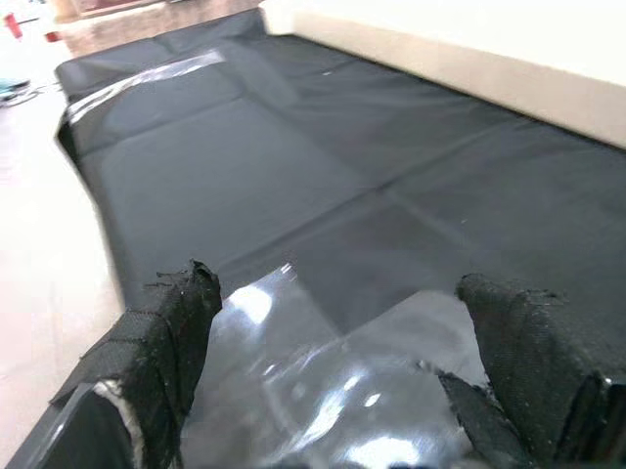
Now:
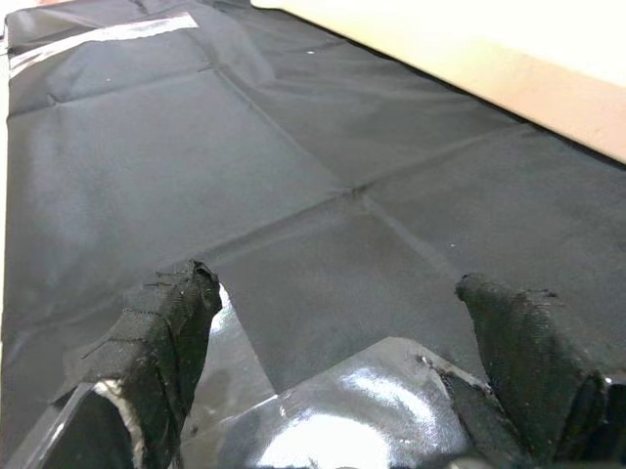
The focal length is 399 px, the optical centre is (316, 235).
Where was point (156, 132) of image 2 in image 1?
[206, 155]
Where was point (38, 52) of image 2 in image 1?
[93, 97]
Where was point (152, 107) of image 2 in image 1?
[198, 135]
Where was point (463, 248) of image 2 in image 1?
[474, 225]
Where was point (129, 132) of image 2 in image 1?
[183, 158]
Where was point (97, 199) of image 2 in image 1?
[168, 214]
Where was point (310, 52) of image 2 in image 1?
[326, 73]
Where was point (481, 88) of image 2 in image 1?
[481, 90]
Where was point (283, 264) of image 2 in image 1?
[328, 250]
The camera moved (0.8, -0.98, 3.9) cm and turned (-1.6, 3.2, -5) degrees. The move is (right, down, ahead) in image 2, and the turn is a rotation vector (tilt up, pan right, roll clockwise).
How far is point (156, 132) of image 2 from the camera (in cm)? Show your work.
In image 1: (206, 155)
Lens distortion: small
With the camera's turn undone = (206, 155) rotated by (1.6, -3.2, 5) degrees = (189, 131)
Disparity in x = 189 - 156 = 33 px
Pixels from centre = 189 - 316 = -127 px
Depth = (focal length · move right - pixels from centre · move ahead) / disparity = (399 · 0.8 - (-127) · 3.9) / 33 = (319.2 - (-495.3)) / 33 = 814.5 / 33 = 24.7 cm
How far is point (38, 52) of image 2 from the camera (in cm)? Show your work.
In image 1: (93, 97)
Lens distortion: small
With the camera's turn undone = (93, 97) rotated by (1.6, -3.2, 5) degrees = (74, 59)
Disparity in x = 74 - 38 = 36 px
Pixels from centre = 74 - 316 = -242 px
Depth = (focal length · move right - pixels from centre · move ahead) / disparity = (399 · 0.8 - (-242) · 3.9) / 36 = (319.2 - (-943.8)) / 36 = 1263 / 36 = 35.1 cm
